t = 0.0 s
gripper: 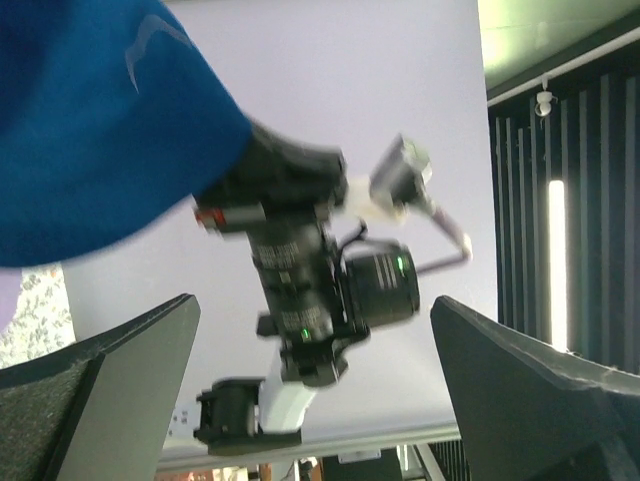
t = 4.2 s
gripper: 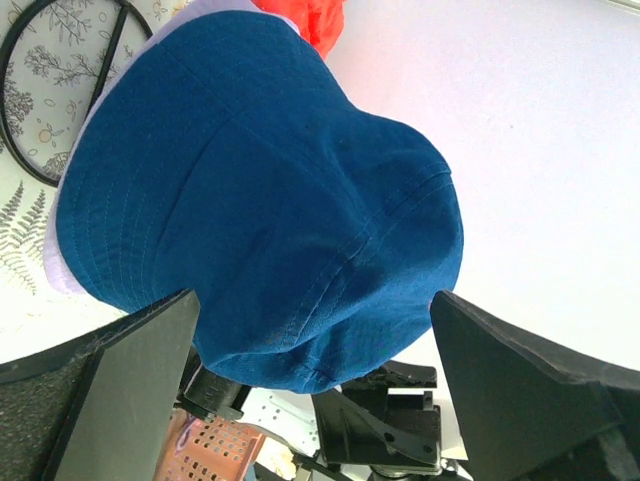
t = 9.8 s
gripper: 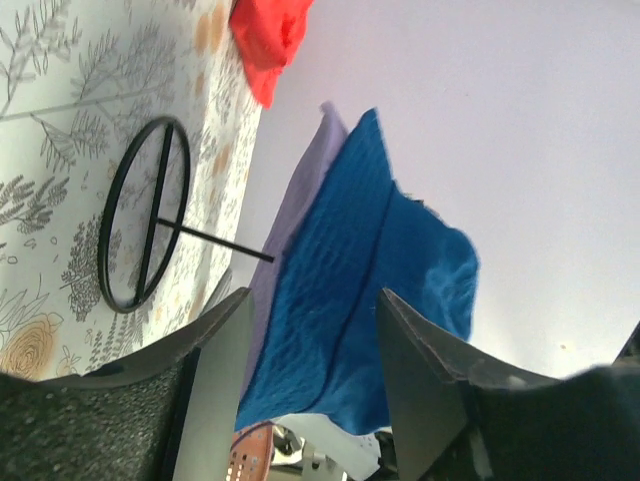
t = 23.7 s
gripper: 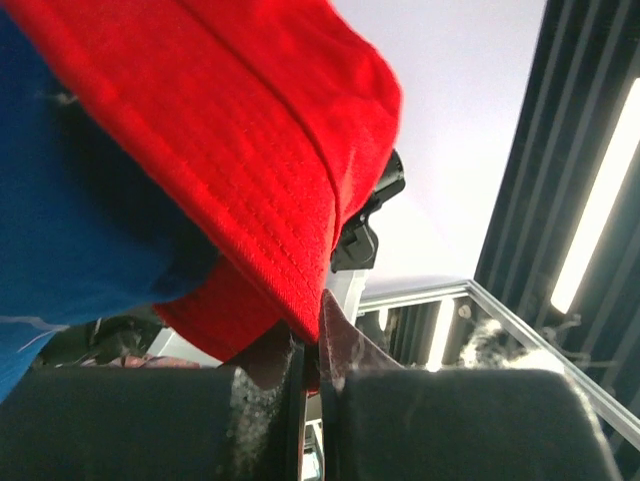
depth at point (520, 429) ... 1.2 in
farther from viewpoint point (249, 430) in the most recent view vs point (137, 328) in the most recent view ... point (137, 328) in the most recent view
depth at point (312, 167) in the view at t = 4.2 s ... 6.2 in
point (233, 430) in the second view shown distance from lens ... 34.4 in
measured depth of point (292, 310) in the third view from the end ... 6.1 in
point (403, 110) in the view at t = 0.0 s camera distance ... 32.0 in
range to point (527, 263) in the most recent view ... 96.5 in
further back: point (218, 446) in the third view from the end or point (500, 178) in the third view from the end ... point (218, 446) in the third view from the end
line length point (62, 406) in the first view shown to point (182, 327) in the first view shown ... 2.3 in
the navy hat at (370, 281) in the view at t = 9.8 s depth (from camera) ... 8.7 in
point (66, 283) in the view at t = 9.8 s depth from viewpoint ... 7.6 in
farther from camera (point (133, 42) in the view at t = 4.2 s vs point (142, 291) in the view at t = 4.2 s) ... point (133, 42) in the view at t = 4.2 s
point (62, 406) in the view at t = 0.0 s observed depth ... 2.8 in
